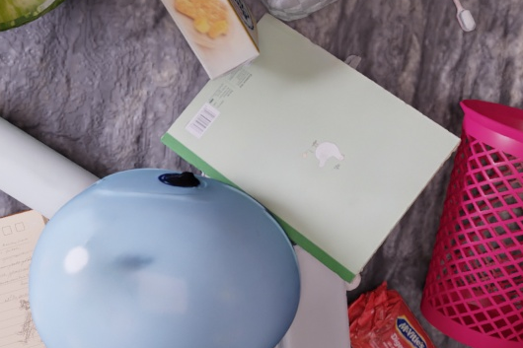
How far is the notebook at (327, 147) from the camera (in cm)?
91.6
